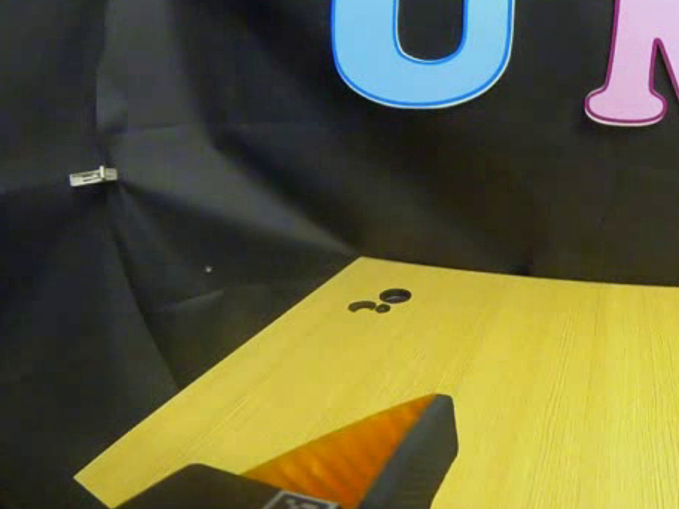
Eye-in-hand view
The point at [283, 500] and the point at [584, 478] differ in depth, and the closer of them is the point at [283, 500].
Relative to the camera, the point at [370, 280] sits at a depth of 80.5 cm.
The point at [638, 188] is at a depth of 55.8 cm.
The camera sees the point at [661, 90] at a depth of 46.9 cm.
